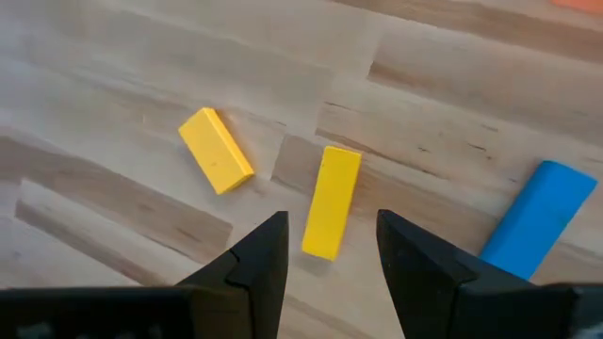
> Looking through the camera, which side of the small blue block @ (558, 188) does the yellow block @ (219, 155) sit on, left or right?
left
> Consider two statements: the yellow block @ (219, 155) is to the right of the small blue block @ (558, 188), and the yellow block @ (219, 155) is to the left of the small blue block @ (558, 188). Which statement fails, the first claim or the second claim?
the first claim
